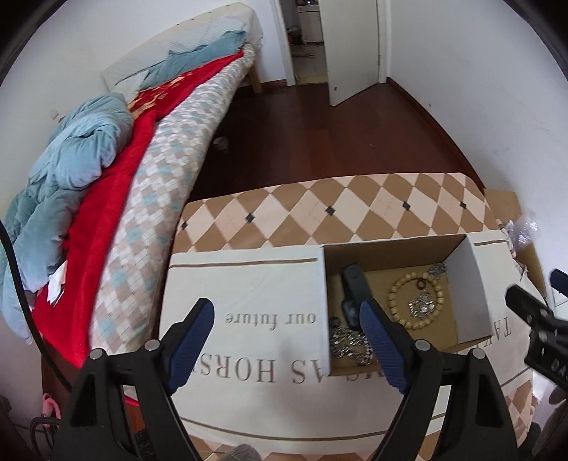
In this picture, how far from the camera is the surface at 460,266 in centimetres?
19.7 cm
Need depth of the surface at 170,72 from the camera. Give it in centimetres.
106.4 cm
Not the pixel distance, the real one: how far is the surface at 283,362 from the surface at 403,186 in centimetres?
31.5 cm
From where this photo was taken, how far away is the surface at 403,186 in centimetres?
31.4 cm
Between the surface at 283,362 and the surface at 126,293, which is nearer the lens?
The surface at 283,362
